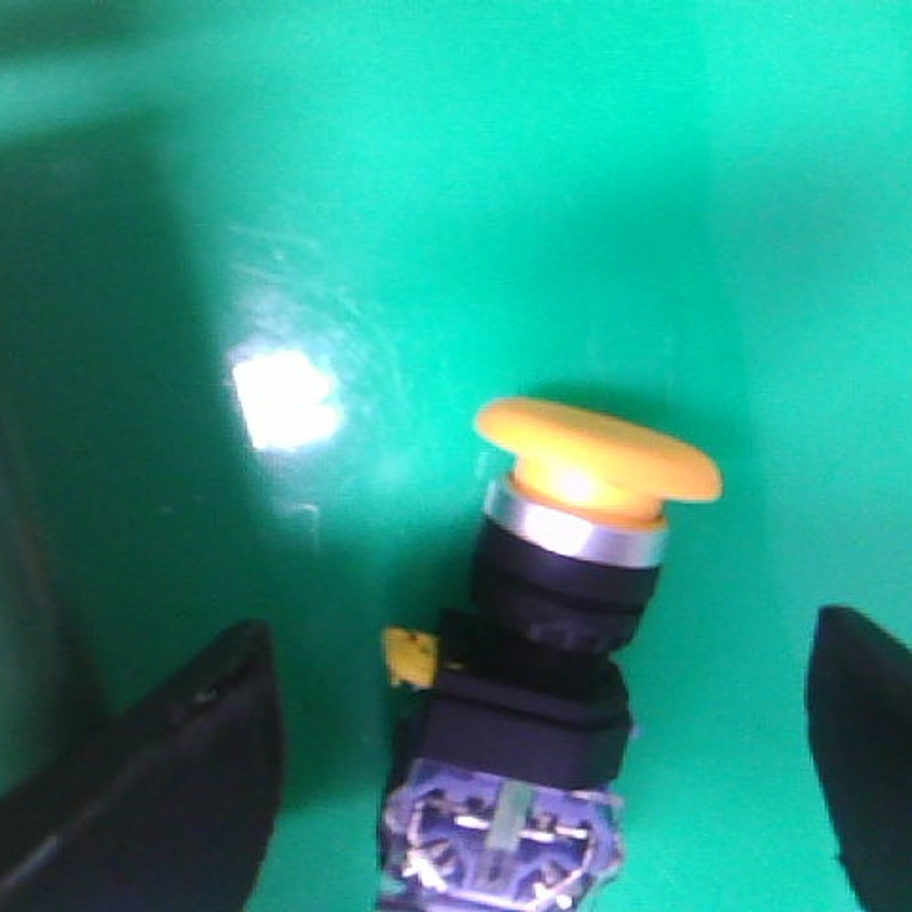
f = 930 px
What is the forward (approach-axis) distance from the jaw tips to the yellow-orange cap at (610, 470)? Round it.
approximately 1 cm
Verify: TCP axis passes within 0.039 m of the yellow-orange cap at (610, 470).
yes
